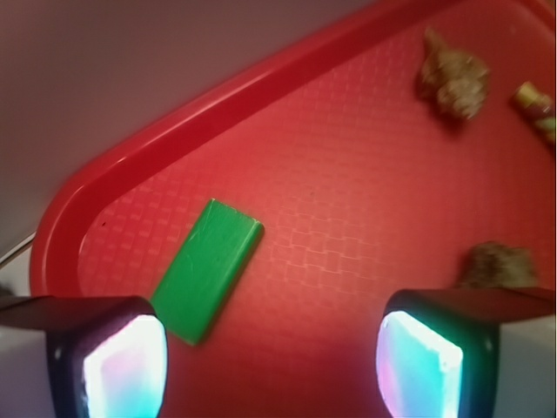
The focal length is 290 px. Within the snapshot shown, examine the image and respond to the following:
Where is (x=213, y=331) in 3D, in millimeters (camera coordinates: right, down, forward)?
(-25, 57, 137)

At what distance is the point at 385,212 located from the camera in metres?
0.15

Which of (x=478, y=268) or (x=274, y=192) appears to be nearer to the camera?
(x=478, y=268)

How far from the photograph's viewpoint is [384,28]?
176mm

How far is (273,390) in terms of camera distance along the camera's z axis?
0.13 metres

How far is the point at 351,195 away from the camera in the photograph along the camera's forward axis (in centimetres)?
15.1

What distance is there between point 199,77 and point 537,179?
7.71 inches

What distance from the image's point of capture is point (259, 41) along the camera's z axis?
16.1cm

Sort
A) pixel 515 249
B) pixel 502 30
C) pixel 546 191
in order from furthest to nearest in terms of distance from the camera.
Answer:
pixel 502 30 → pixel 546 191 → pixel 515 249

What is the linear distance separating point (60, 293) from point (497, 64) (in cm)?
29.2

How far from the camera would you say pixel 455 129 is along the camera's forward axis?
156mm

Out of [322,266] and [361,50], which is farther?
[361,50]

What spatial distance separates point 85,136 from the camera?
0.15 meters

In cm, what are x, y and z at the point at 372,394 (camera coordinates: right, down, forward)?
(4.9, 8.2, 12.4)

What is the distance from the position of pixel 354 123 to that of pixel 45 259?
0.604ft

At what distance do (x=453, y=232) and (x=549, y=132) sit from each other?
0.288 feet

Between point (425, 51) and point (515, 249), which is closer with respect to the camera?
point (515, 249)

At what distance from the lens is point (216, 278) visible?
13.1cm

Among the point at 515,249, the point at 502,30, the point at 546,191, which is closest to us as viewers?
the point at 515,249

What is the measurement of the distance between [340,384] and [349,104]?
0.15 metres

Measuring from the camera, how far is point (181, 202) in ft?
0.52

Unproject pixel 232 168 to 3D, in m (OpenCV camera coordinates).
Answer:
(-0.018, -0.025, 0.162)

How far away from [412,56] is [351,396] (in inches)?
7.70
